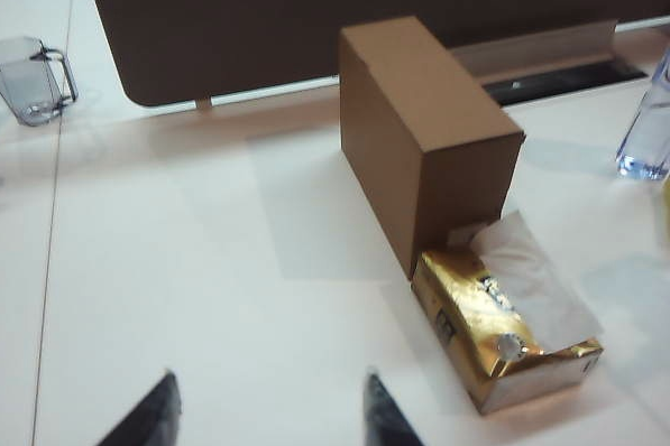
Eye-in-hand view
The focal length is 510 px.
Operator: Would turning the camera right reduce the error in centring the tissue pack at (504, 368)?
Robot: yes
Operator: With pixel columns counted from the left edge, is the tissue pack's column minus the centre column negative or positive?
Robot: positive
